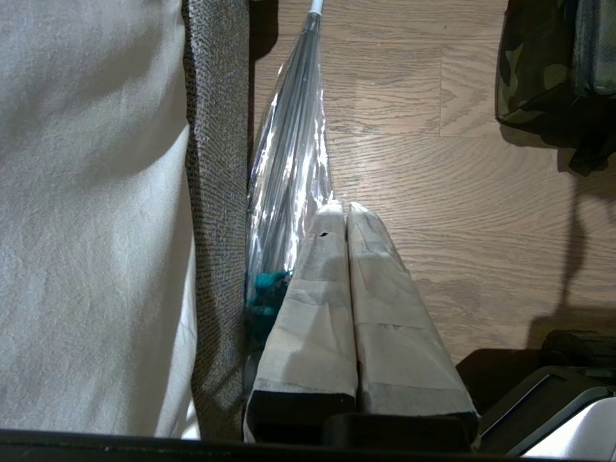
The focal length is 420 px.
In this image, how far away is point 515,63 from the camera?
0.532 m

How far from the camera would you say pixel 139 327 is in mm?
169

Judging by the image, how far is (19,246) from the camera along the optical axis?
4.46 inches

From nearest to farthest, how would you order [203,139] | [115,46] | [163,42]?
[115,46], [163,42], [203,139]

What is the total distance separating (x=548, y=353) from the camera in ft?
1.857

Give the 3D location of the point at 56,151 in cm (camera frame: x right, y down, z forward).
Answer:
(-8.0, -2.5, 13.1)

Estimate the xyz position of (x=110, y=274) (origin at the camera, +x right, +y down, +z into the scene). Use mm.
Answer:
(-75, 16, 156)

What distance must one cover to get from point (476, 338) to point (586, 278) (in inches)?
6.86

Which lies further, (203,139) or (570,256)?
(570,256)

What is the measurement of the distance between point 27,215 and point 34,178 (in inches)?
0.46

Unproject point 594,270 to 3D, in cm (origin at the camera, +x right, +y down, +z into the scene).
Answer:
(40.1, 5.5, 57.8)

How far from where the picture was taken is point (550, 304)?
1.896 ft

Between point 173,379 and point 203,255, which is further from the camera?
point 203,255

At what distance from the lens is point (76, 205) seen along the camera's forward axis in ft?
0.473

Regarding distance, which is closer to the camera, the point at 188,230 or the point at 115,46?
the point at 115,46

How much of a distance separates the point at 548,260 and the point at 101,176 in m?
0.593

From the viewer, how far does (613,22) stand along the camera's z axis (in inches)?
15.93

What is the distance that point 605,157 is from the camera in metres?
0.509

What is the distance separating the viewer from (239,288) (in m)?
0.430

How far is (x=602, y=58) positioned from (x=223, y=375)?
0.467 meters

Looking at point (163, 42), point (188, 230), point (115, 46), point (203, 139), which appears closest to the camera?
point (115, 46)

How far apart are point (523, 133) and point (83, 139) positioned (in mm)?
591

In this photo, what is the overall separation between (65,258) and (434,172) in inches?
20.78
